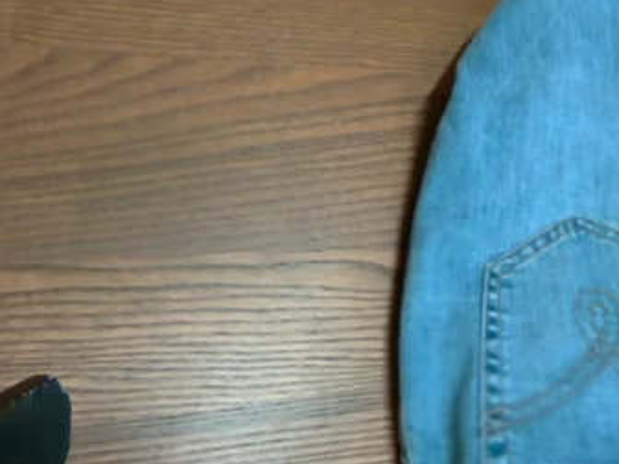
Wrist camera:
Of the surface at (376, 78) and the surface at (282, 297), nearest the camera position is the surface at (282, 297).
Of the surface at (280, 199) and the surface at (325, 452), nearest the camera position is the surface at (325, 452).
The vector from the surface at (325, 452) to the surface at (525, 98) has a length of 214 mm.
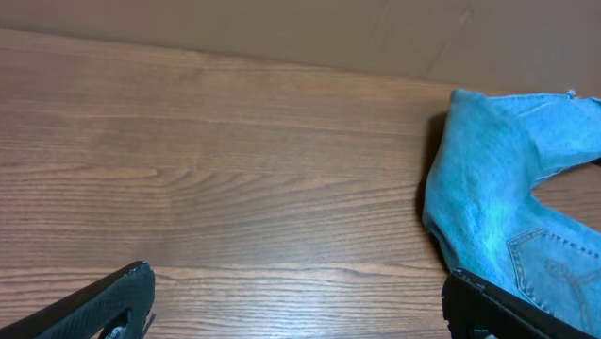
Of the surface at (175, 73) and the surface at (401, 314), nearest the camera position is the surface at (401, 314).
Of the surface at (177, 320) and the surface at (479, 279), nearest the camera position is the surface at (479, 279).
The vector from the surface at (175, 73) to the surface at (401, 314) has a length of 463 mm.
